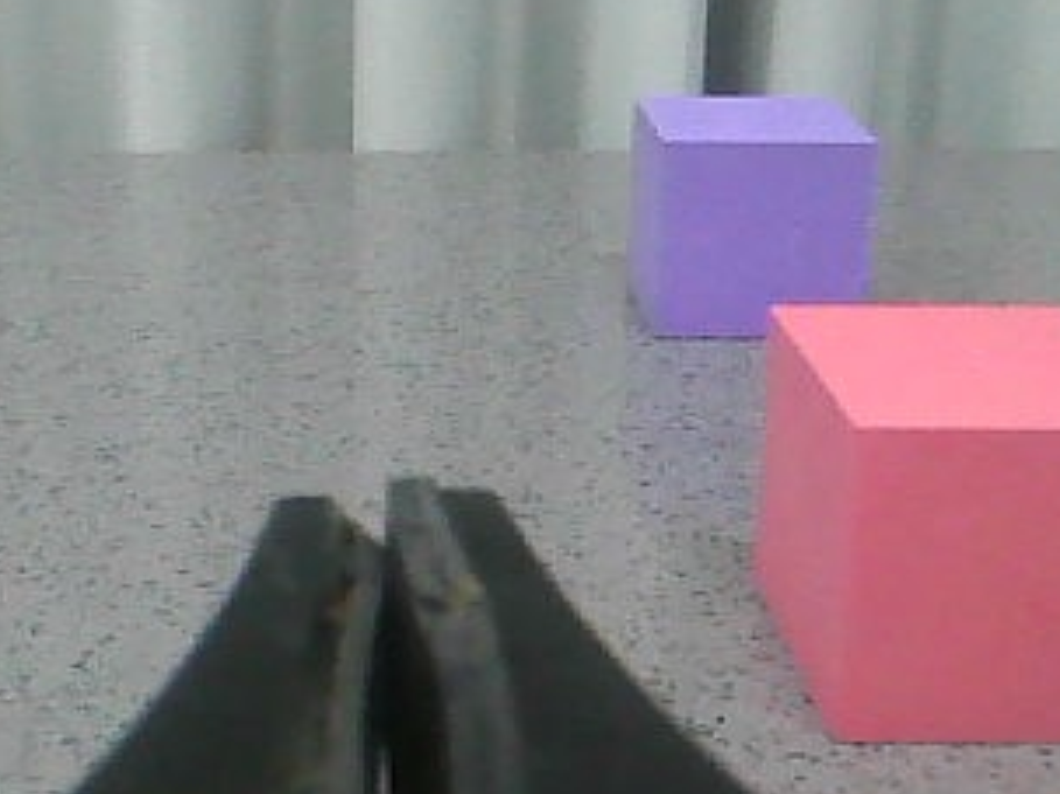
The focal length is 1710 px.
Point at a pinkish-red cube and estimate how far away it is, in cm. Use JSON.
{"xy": [977, 515], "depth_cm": 29.0}
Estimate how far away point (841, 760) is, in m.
0.298
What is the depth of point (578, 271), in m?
0.558
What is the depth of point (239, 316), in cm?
51.2
